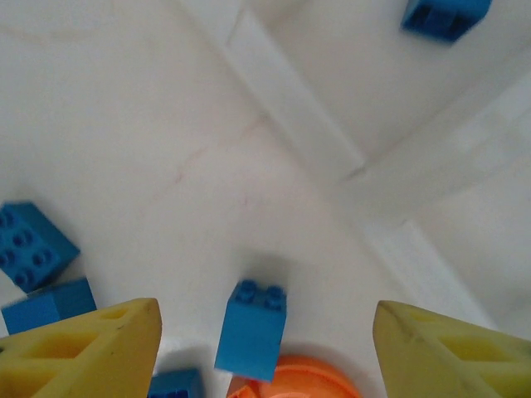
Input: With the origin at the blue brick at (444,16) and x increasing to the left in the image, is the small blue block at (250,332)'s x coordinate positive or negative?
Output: Positive.
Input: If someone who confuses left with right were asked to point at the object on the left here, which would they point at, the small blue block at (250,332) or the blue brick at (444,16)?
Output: The blue brick.
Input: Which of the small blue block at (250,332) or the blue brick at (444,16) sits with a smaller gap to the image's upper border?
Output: The blue brick.
